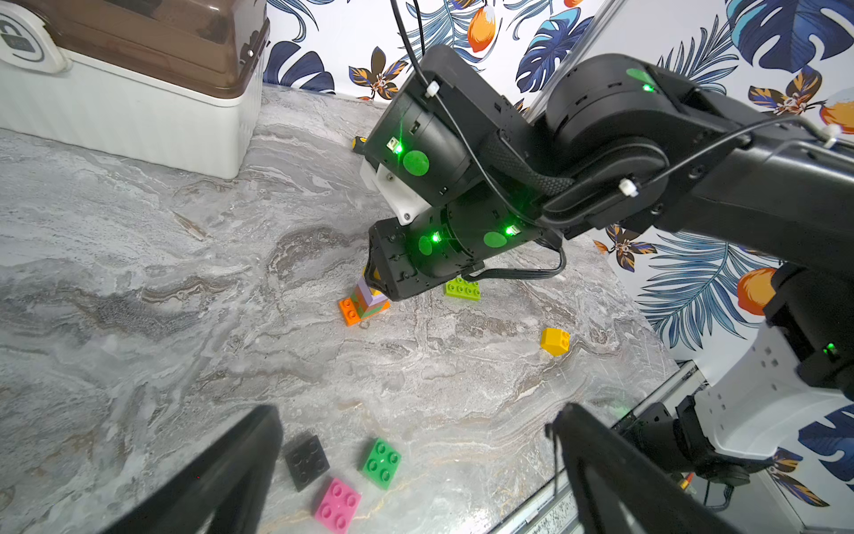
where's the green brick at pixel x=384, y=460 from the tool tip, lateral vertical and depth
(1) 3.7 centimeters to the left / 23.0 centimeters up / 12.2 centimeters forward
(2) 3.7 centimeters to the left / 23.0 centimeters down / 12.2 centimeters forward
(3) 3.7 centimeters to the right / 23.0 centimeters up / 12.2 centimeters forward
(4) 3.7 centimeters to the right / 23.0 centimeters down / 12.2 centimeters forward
(2)
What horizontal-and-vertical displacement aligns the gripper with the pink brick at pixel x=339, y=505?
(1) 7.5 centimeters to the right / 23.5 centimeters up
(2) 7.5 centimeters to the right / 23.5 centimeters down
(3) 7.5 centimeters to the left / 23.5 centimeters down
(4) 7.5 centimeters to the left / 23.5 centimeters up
(3)
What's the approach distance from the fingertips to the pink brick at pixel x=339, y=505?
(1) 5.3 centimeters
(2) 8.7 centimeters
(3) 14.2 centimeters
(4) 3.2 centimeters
(2)
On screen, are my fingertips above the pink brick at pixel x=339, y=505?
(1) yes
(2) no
(1)
